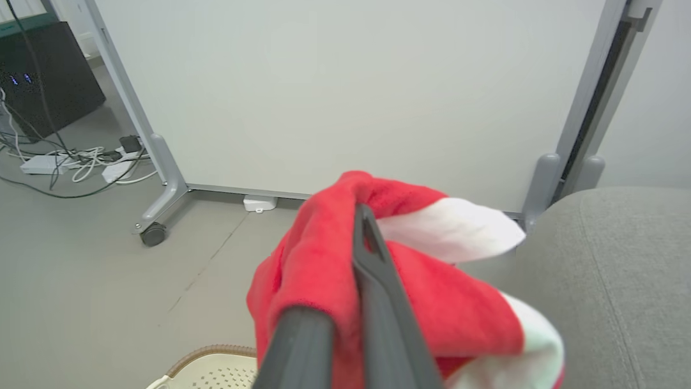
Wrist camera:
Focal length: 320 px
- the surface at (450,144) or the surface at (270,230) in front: the surface at (450,144)
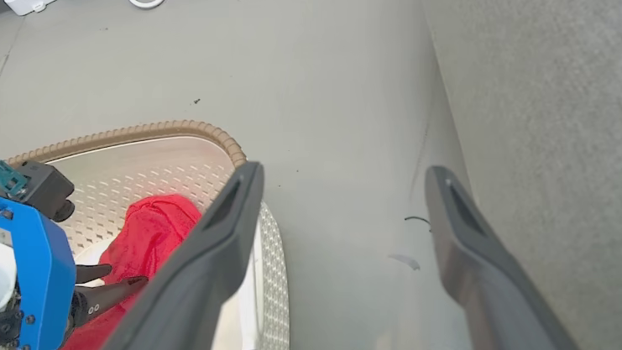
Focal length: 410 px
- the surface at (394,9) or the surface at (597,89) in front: the surface at (597,89)
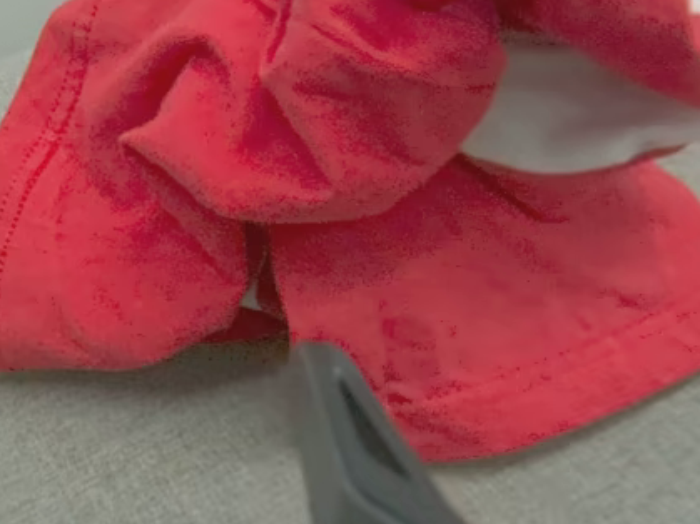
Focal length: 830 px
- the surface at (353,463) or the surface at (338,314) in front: the surface at (353,463)
